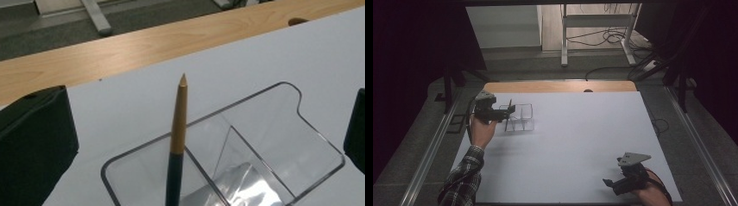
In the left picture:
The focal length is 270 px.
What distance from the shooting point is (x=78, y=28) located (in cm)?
150.8

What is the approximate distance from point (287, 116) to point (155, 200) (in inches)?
4.30

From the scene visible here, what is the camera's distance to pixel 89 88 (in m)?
0.300

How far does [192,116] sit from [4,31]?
150.2 cm

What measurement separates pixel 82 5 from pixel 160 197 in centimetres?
169.9

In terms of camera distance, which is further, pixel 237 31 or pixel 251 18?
pixel 251 18

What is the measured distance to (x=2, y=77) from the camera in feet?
1.085

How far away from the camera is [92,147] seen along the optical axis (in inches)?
9.83

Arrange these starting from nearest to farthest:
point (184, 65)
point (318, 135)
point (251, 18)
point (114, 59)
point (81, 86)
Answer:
1. point (318, 135)
2. point (81, 86)
3. point (184, 65)
4. point (114, 59)
5. point (251, 18)

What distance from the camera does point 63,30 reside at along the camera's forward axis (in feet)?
4.866

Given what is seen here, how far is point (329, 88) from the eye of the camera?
1.085 ft

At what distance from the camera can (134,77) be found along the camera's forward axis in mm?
317

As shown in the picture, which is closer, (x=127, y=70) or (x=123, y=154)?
(x=123, y=154)

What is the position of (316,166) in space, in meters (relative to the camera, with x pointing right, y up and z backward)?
(0.088, -0.042, -0.172)

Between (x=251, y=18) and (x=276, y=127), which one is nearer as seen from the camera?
(x=276, y=127)

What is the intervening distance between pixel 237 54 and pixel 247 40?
3.8 centimetres

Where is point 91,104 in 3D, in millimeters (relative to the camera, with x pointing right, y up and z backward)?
(-93, -2, -284)

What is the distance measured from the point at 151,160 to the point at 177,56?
25.7 cm

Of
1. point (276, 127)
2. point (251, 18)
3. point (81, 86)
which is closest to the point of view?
point (276, 127)

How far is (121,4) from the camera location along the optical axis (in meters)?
1.715

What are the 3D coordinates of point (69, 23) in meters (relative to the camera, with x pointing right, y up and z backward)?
(-0.607, 0.430, -1.535)

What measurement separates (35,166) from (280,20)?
0.475 metres

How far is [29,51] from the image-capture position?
135.2 centimetres
